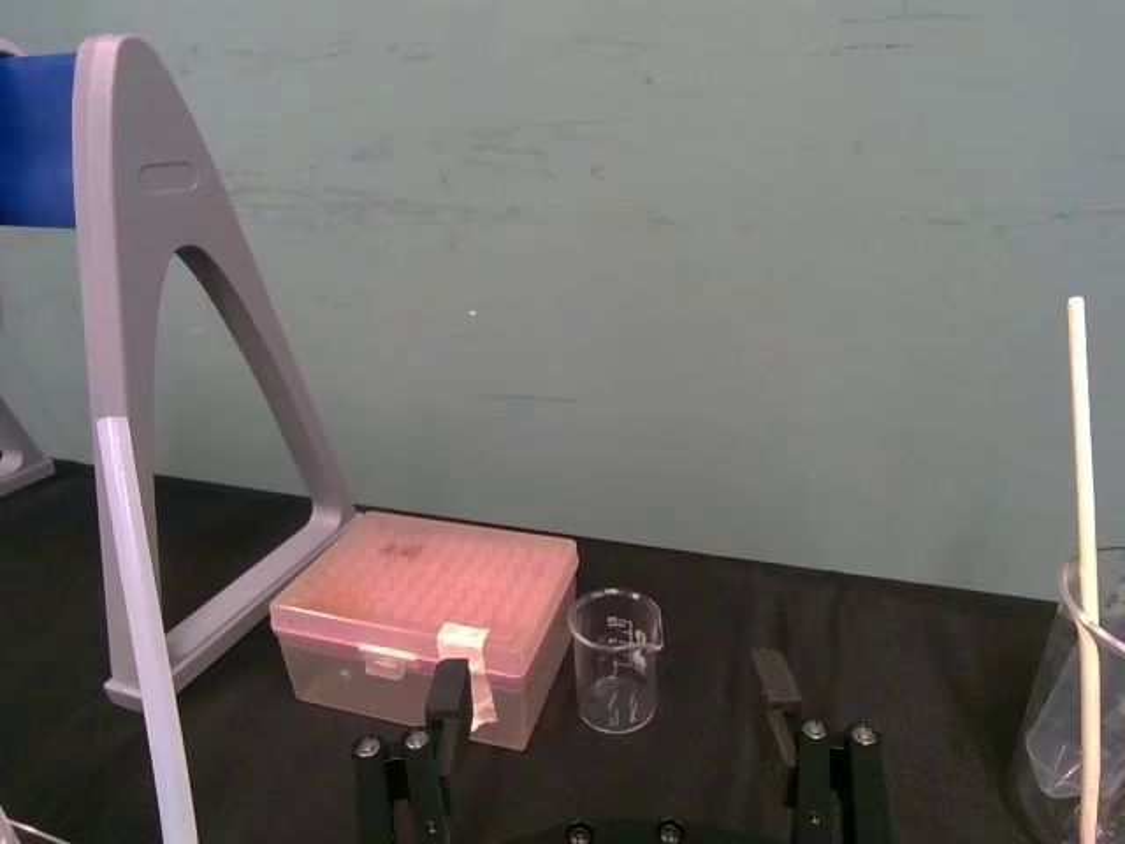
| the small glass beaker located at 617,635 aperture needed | 34 millimetres |
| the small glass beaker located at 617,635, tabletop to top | 47 millimetres |
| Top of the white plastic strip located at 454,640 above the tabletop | 55 millimetres |
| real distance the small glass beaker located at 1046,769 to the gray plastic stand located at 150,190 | 404 millimetres |
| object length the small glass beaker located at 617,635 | 59 millimetres |
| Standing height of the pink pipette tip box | 54 millimetres |
